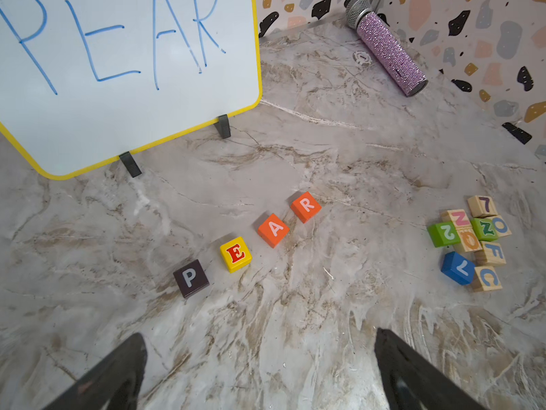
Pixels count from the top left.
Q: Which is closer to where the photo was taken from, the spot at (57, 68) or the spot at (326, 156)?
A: The spot at (57, 68), by the look of it.
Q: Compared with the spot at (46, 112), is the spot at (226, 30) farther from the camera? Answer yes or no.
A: yes
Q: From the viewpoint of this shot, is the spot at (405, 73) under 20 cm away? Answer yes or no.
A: no
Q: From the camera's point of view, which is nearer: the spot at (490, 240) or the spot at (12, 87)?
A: The spot at (12, 87).
